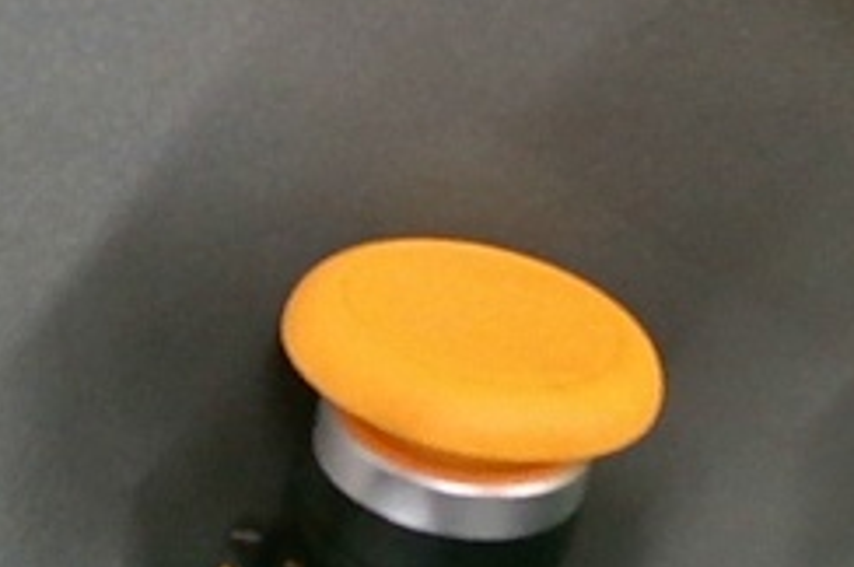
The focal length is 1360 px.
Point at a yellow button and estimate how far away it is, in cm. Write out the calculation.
Position in the image: (477, 362)
Edge pixels: (286, 324), (661, 392)
Size in the image = √((661 − 286)² + (392 − 324)²) = 381 px
Actual size ≈ 3.9 cm
Depth = focal length × actual size / size in the image = 1360 × 3.9 / 381 = 13.9 cm
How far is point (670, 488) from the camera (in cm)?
16.9
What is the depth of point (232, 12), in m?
0.14
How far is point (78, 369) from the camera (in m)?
0.15
